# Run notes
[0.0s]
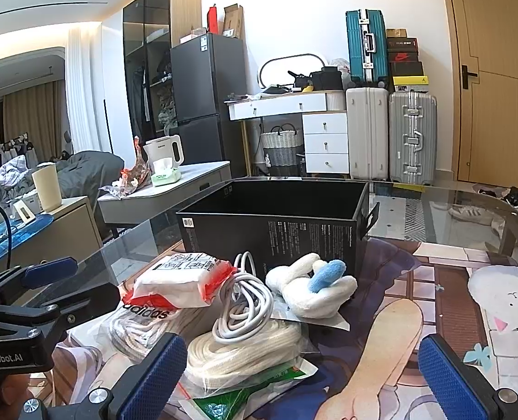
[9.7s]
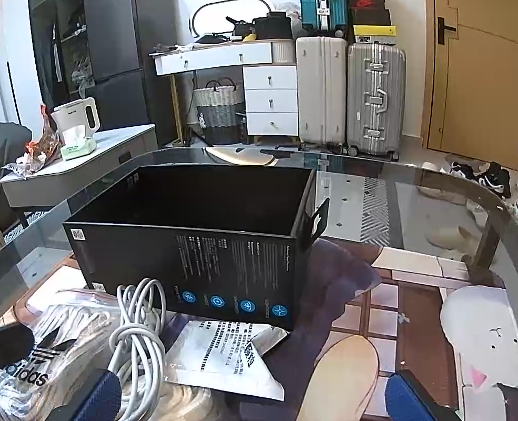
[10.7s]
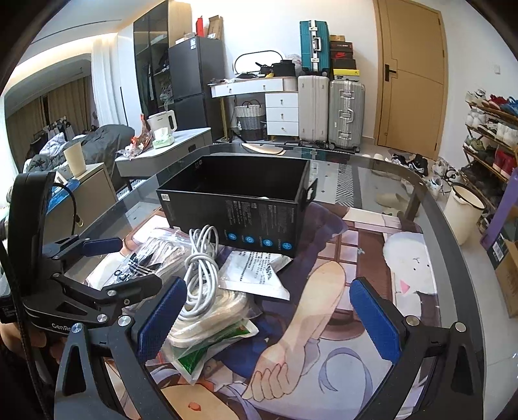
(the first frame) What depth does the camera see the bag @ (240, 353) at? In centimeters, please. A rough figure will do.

Around 14 centimetres

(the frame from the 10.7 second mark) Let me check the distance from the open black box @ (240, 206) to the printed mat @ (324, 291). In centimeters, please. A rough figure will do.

Around 12 centimetres

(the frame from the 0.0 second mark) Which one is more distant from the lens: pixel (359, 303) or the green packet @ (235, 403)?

Pixel (359, 303)

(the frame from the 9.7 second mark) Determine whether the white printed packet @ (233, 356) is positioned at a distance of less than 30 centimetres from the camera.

Yes

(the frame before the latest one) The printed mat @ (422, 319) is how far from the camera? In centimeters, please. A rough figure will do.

Around 21 centimetres

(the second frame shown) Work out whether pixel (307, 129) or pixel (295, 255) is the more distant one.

Pixel (307, 129)

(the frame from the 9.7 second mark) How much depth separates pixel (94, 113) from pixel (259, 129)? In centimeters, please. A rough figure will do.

Around 82 centimetres

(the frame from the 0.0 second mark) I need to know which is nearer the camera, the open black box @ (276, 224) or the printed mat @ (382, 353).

The printed mat

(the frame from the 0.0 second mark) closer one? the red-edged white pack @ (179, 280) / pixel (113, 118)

The red-edged white pack @ (179, 280)

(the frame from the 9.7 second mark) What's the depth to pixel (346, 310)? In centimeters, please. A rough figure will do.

Around 22 centimetres

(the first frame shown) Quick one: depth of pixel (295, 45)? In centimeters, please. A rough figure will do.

Around 226 centimetres

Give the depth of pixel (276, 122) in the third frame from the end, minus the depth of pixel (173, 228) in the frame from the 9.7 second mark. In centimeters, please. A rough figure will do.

235 centimetres

